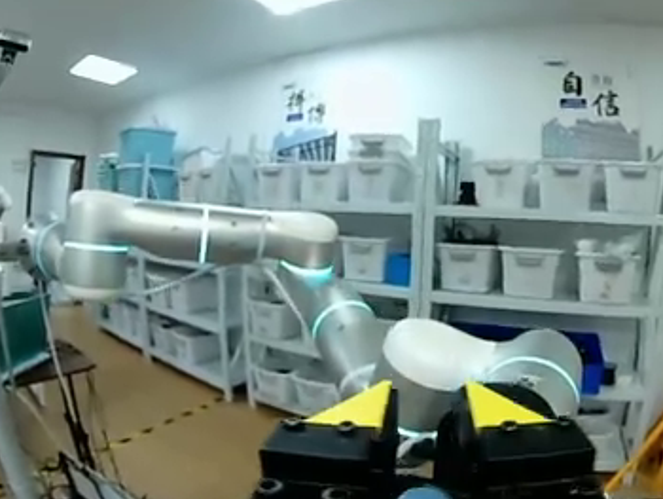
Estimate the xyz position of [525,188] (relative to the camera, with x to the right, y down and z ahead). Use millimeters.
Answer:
(936, -300, 1768)

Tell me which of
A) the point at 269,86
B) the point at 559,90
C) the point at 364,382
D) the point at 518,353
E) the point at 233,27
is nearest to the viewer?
the point at 518,353

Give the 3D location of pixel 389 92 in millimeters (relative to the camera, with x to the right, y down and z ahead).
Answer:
(355, -1060, 2537)

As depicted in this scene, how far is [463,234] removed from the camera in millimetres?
2167

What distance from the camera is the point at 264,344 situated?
8.966 ft

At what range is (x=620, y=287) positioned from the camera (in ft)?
4.580

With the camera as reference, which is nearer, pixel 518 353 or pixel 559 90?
pixel 518 353

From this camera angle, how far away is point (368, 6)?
7.264ft

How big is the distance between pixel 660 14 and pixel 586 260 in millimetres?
1644

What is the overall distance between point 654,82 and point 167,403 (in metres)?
3.788

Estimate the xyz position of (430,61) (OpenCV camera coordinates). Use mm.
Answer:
(605, -1240, 2372)

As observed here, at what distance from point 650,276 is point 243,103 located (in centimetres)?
329.5

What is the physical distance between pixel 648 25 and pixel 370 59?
1.925 metres

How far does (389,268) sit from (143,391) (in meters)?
2.095

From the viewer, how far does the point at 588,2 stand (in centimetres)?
162.2

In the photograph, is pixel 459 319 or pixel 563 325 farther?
pixel 459 319

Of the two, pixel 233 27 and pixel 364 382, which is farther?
pixel 233 27

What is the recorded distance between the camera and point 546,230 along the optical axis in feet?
6.285

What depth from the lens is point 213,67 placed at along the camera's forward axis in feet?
11.238

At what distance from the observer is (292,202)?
93.26 inches

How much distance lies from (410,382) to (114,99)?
5311 mm

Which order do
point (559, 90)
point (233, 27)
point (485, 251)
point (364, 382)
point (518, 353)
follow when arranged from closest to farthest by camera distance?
1. point (518, 353)
2. point (364, 382)
3. point (485, 251)
4. point (559, 90)
5. point (233, 27)

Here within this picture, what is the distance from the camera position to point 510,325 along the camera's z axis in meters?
2.169
